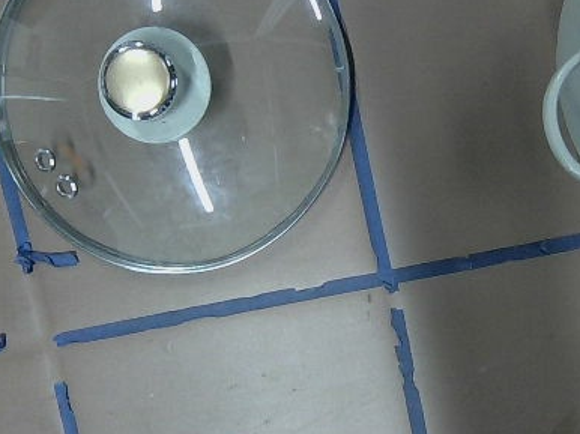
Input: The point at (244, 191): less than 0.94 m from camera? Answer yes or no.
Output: Yes
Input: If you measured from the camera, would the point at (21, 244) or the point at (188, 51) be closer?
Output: The point at (188, 51)
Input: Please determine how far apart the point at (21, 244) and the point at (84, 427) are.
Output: About 0.135 m
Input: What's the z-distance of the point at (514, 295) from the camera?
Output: About 0.446 m
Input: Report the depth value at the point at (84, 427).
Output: About 0.499 m
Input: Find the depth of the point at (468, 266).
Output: About 0.450 m
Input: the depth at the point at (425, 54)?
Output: About 0.442 m
